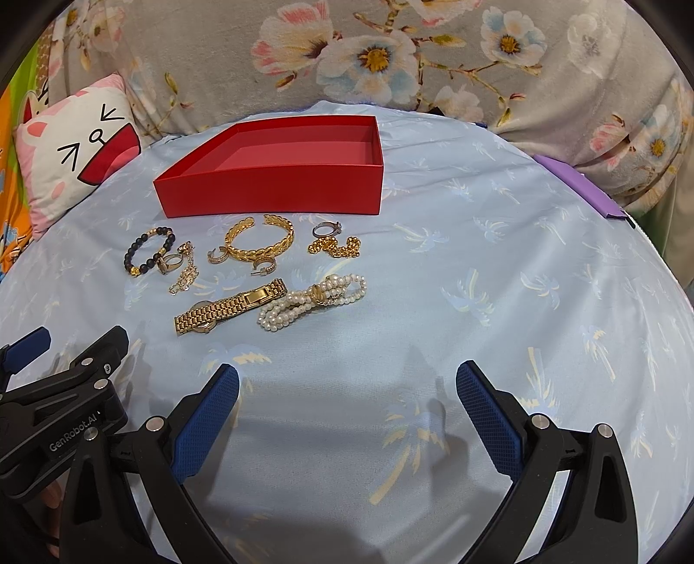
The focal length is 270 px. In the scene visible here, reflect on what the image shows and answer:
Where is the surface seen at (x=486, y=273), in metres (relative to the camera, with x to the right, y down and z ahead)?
(0.110, -0.015, 0.194)

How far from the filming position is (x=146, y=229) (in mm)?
237

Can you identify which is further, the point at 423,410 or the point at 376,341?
the point at 376,341

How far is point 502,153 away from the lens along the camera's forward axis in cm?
42.9

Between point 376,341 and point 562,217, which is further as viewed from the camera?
point 562,217

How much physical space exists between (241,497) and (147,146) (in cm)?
75.5

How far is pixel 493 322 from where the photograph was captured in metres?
0.160

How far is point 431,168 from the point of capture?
0.345 m

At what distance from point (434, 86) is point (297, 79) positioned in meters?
0.309

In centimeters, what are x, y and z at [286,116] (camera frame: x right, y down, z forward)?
(-13.5, -38.0, 48.0)

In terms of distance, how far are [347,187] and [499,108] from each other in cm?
55.7

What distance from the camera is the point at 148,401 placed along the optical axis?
0.379 ft

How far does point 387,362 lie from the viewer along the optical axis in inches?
5.63

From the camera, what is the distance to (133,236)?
22.9 centimetres

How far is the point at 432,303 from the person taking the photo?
173mm

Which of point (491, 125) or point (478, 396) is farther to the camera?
point (491, 125)

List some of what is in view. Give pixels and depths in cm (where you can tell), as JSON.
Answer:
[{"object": "gold bangle", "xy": [260, 241]}, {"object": "silver ring", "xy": [328, 229]}, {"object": "dark bead bracelet", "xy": [145, 253]}, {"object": "floral blanket", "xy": [390, 56]}, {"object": "pearl bracelet", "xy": [310, 301]}, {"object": "gold watch", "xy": [230, 305], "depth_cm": 16.3}]

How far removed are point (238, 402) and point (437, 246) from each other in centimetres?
18.7
